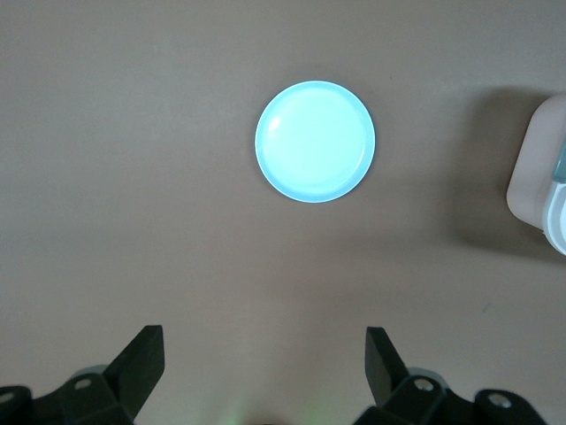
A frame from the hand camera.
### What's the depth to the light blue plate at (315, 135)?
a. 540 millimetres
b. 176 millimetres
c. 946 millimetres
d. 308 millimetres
a. 540 millimetres

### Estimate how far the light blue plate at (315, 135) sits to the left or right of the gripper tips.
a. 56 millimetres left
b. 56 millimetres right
b. 56 millimetres right

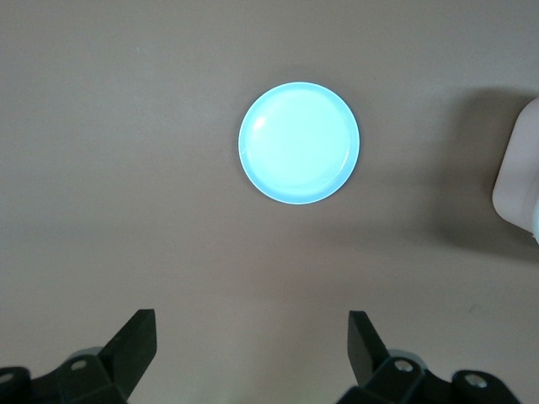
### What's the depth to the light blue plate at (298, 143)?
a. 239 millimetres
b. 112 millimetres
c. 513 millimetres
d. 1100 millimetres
c. 513 millimetres

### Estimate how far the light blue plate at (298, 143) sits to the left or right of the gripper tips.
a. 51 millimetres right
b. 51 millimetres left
a. 51 millimetres right

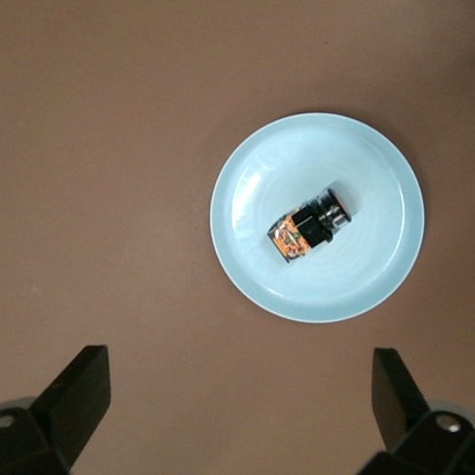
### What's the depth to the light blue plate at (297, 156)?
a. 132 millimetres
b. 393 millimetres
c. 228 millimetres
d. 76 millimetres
b. 393 millimetres

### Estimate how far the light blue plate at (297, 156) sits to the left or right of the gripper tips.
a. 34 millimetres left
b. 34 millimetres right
b. 34 millimetres right

